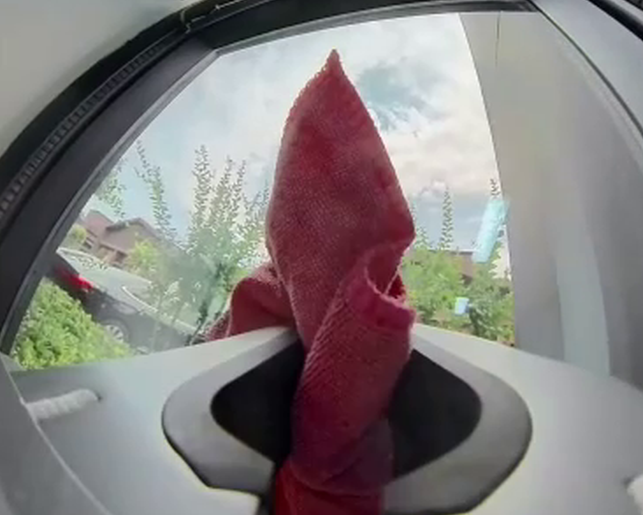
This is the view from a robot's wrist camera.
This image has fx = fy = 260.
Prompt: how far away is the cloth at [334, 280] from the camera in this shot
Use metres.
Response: The depth is 0.084 metres.

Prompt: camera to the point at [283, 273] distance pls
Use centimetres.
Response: Approximately 9.4 centimetres.

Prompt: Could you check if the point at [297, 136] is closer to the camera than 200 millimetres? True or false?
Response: true

